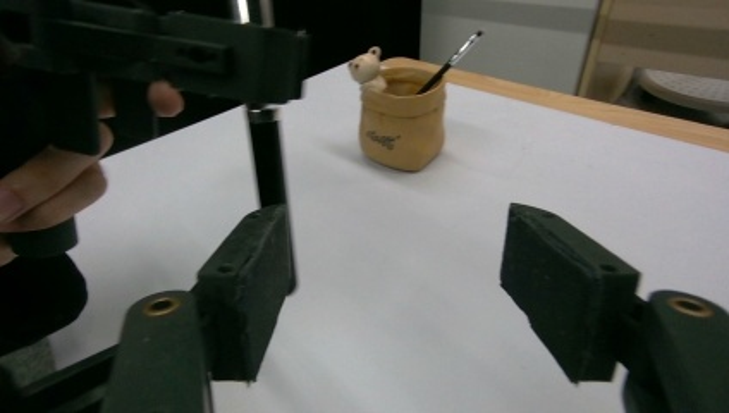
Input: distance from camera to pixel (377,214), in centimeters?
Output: 31.5 cm.
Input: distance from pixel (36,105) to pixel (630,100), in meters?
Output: 2.098 m.
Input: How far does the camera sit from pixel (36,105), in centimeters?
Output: 13.6 cm.
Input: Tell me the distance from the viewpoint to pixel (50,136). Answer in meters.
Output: 0.140 m.
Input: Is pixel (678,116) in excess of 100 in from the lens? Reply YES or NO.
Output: NO.
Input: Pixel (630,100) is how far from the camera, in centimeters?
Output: 169.1 cm.
